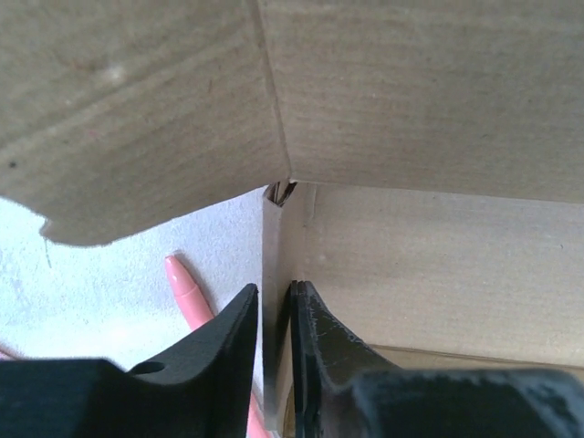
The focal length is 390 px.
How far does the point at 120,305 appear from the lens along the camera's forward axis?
0.176 metres

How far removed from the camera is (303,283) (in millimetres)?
143

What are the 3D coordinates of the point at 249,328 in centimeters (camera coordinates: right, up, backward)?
(-1.1, -2.8, -10.1)

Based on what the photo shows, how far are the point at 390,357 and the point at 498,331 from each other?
0.168ft

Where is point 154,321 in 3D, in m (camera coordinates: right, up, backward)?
(-0.062, -0.046, -0.179)

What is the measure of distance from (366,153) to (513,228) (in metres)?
0.109

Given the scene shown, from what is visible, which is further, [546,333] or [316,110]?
[546,333]

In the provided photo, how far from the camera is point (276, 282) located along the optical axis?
120mm

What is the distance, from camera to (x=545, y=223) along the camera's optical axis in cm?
15.5

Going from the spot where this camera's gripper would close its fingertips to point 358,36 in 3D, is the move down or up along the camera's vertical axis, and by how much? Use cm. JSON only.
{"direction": "up", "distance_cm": 5.2}

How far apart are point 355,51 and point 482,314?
15.4 centimetres

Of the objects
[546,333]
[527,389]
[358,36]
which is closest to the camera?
[527,389]

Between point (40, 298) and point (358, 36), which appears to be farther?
point (40, 298)

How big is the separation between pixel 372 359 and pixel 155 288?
0.122 metres

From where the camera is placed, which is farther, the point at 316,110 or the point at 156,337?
the point at 156,337

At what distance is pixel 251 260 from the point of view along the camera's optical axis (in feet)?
0.572

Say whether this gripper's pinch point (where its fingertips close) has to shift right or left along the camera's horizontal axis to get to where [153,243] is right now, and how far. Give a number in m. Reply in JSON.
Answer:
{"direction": "left", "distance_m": 0.055}

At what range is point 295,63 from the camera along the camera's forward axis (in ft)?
0.201

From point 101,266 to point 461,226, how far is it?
0.498 ft

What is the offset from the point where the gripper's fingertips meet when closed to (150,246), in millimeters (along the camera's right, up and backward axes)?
(-56, 13, -21)

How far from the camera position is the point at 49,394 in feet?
0.109

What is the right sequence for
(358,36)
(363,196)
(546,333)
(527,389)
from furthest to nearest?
(546,333), (363,196), (358,36), (527,389)

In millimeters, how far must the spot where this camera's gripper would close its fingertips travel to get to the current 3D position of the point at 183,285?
45

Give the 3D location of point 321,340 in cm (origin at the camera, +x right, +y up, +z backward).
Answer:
(0.7, -2.8, -9.1)

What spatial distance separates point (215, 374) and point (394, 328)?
0.422 feet

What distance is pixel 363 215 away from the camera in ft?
0.513

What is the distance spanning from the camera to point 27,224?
0.538 feet
